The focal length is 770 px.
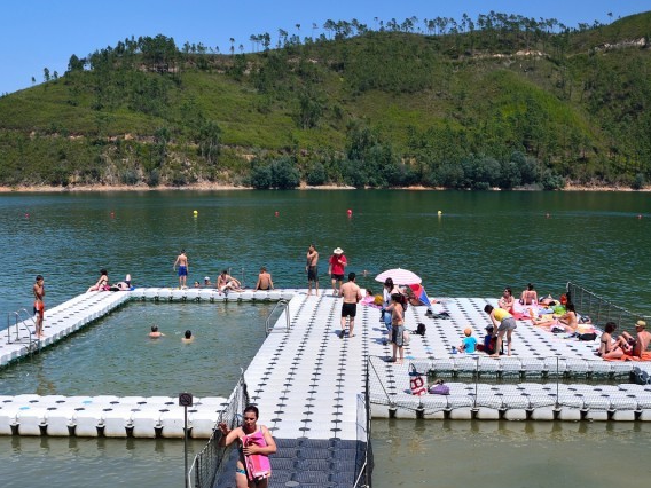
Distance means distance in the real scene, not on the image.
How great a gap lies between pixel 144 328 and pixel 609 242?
50.6 metres

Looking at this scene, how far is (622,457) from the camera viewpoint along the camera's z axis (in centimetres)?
1790

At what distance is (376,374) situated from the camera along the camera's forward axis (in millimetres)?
21225

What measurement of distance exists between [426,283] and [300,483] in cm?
3296

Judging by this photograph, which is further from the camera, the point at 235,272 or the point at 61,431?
the point at 235,272

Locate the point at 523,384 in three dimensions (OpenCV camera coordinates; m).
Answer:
(5.75, 4.09, 22.43)

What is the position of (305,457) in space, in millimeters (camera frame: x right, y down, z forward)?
(-408, 4366, 15564)

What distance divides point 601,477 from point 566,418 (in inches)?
137

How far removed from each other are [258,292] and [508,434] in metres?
19.8

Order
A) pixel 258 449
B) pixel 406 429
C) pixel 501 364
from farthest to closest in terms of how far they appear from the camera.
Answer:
pixel 501 364, pixel 406 429, pixel 258 449

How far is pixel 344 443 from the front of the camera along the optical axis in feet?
53.9

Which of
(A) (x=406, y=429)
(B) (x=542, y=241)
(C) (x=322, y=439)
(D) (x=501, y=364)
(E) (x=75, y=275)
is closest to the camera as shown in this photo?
(C) (x=322, y=439)

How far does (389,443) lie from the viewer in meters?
18.8

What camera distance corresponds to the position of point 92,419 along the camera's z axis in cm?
1870

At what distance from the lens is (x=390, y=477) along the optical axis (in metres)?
16.7

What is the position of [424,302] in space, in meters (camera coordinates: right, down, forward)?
(4.03, 2.42, 31.52)

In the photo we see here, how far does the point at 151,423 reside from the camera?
732 inches

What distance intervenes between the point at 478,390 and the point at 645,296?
24658 millimetres

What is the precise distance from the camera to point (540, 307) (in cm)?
3240

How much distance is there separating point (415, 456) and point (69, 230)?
222 ft

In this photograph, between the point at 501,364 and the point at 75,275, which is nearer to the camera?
the point at 501,364

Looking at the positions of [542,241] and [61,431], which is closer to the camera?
[61,431]

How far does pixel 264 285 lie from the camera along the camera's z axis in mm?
37984
